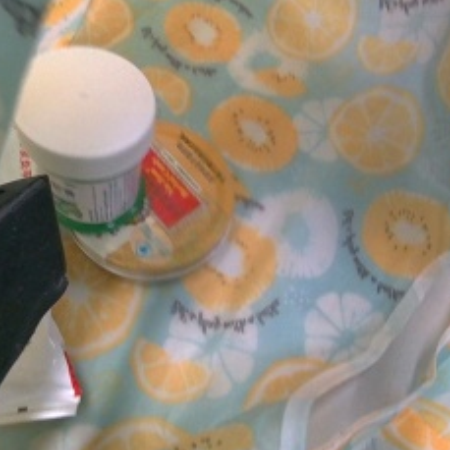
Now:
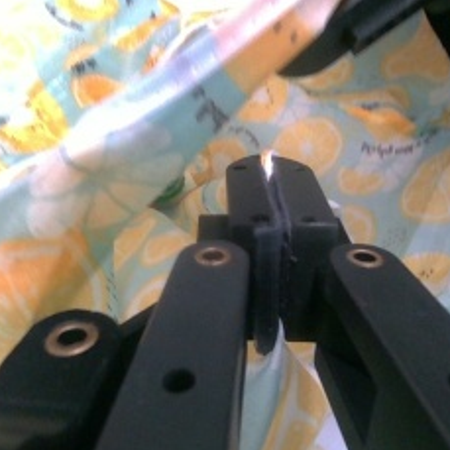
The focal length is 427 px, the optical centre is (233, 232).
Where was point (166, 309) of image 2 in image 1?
on the gripper
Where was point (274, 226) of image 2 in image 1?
moved
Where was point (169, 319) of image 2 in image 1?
on the gripper
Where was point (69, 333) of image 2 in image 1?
on the gripper
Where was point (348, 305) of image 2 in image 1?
on the gripper
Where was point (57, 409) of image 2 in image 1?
on the gripper
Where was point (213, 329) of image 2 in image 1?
on the gripper
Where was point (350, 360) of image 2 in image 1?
on the gripper
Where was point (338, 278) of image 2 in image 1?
on the gripper
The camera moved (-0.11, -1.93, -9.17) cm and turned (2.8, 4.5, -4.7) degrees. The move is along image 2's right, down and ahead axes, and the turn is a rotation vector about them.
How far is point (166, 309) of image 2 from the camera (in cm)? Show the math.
In image 1: it moves with the camera, so can't triangulate
Depth by eye ≈ 6.2 cm
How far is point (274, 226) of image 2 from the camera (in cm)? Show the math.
In image 1: it moved, so can't triangulate
Depth by eye ≈ 8.3 cm
